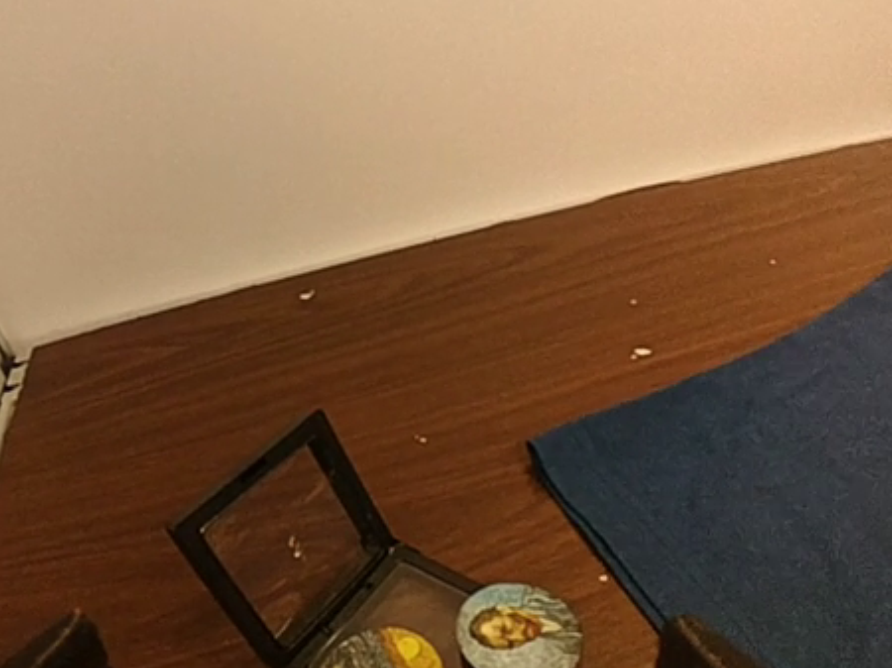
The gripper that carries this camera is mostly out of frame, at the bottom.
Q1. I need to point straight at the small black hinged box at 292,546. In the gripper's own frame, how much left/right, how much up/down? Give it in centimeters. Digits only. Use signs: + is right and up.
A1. -3.1, -7.9

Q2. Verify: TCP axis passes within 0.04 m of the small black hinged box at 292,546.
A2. no

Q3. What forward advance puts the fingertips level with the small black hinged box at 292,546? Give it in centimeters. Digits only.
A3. 10.7

